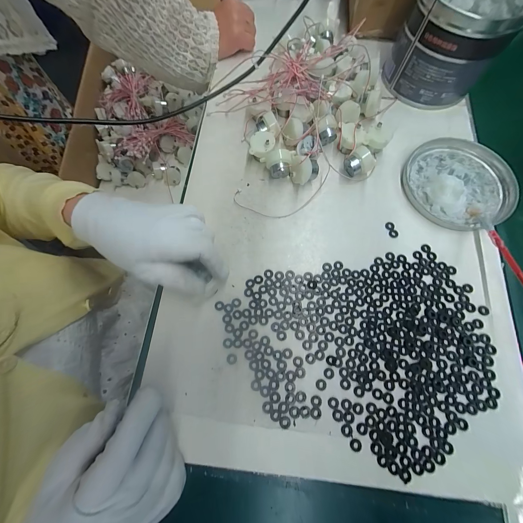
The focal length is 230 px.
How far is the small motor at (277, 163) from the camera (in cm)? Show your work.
Endpoints: (279, 148), (279, 178)
Physical size ≈ 3.9 cm
Size in the image = 178 − 148 = 30 px
Depth = focal length × physical size / size in the image = 230 × 3.9 / 30 = 29.9 cm
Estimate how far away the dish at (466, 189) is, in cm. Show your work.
Endpoints: (401, 184), (518, 184)
Physical size ≈ 14.9 cm
Size in the image = 518 − 401 = 117 px
Depth = focal length × physical size / size in the image = 230 × 14.9 / 117 = 29.3 cm
